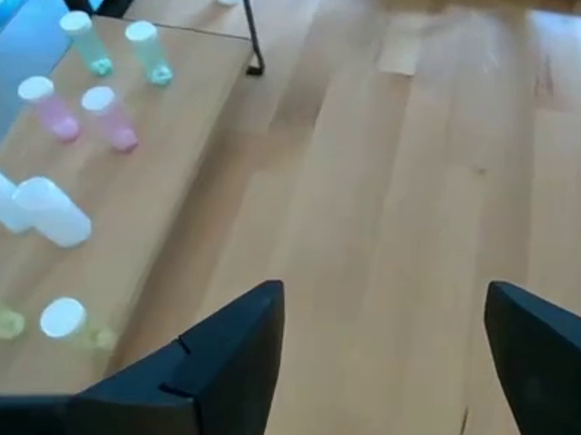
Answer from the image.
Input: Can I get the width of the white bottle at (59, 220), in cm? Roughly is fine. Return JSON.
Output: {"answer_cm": 3}
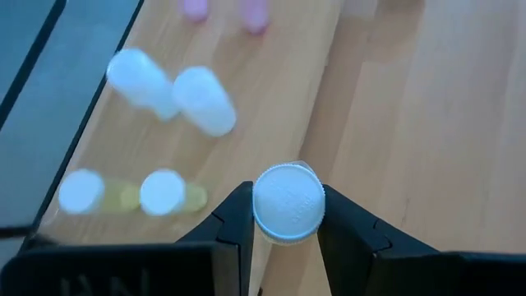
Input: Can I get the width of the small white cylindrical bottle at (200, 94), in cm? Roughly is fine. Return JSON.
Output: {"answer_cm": 3}
